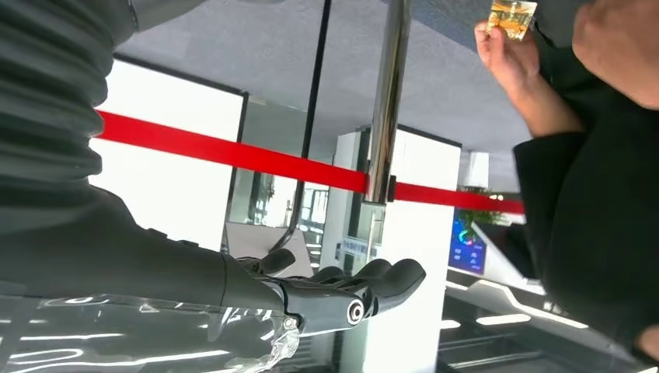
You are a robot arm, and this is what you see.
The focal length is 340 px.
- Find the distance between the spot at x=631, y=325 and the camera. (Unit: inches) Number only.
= 16.1
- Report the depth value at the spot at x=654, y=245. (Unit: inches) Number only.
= 15.8
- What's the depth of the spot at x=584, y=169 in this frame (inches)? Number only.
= 19.4
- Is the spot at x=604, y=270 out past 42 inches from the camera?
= no
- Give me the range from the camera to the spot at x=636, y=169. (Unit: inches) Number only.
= 17.2
